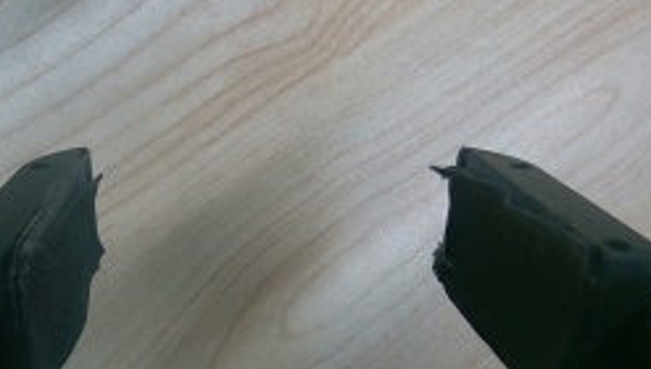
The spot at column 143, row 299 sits 13.0cm from the camera.
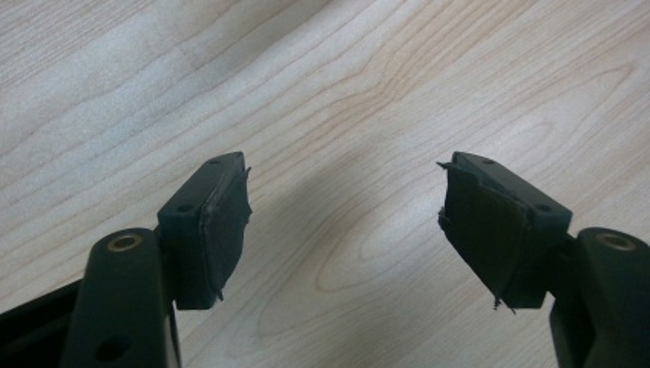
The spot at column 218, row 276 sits 8.0cm from the camera.
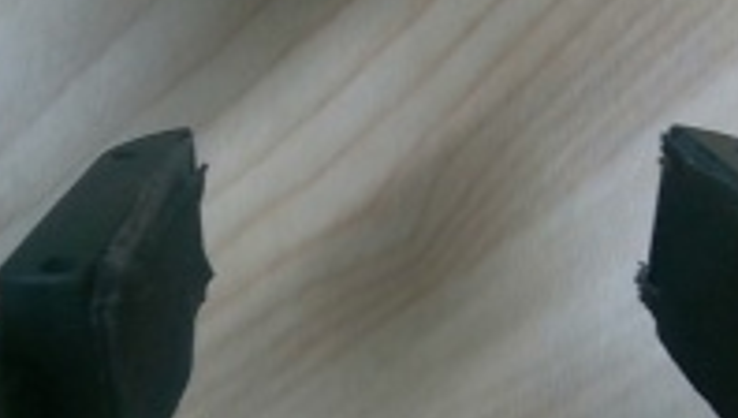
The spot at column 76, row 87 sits 14.6cm from the camera.
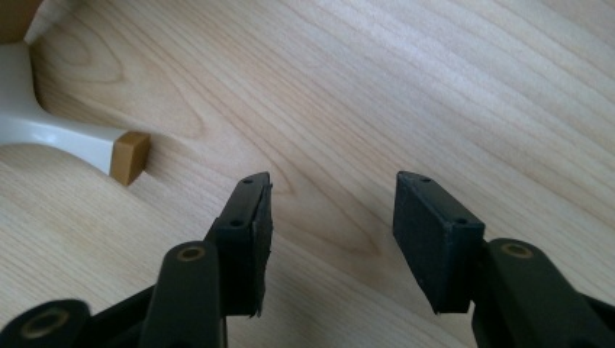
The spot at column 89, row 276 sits 12.3cm from the camera.
